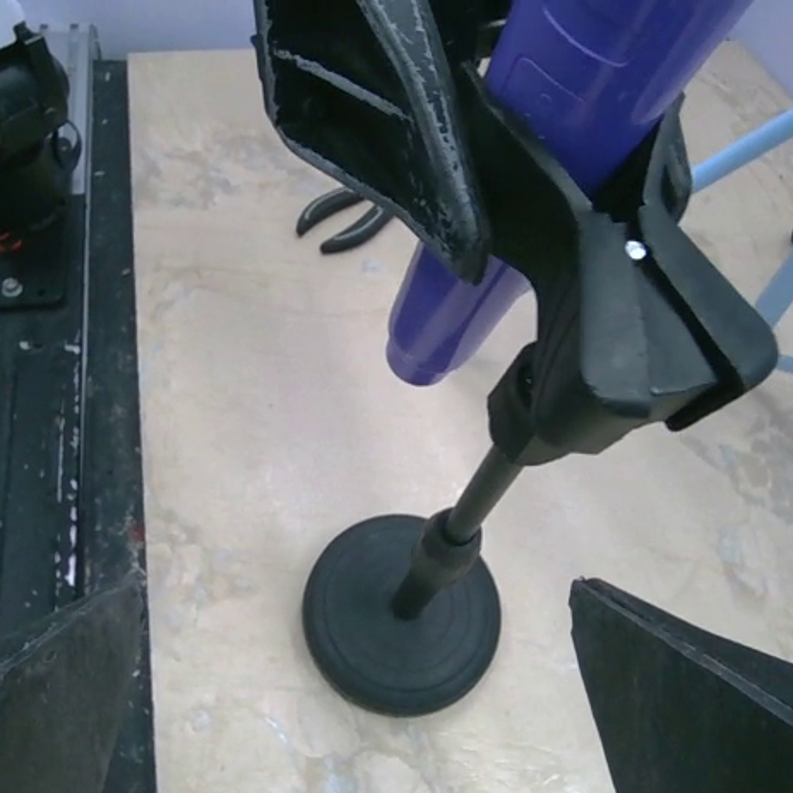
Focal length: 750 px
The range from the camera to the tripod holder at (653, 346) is 132mm.
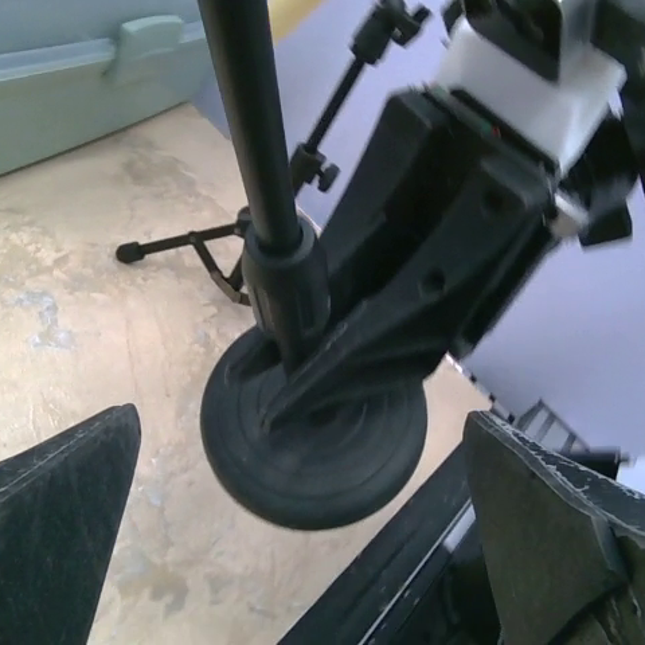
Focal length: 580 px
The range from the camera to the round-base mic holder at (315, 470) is 249mm.
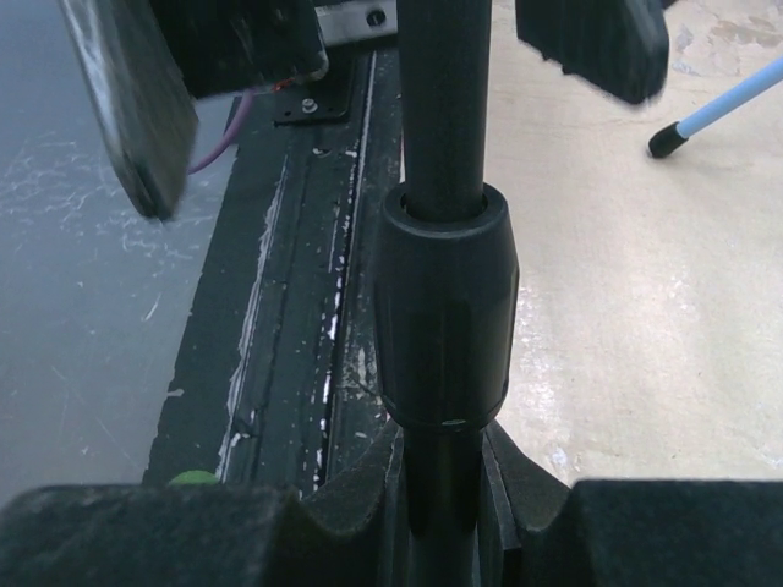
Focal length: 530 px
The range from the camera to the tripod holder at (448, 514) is 108mm.
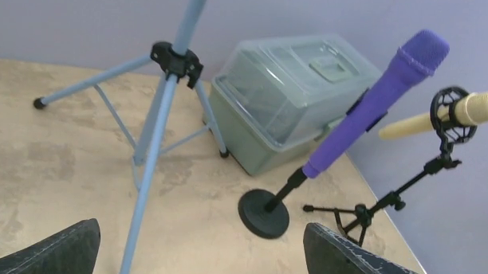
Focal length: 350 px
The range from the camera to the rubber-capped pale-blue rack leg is 425mm.
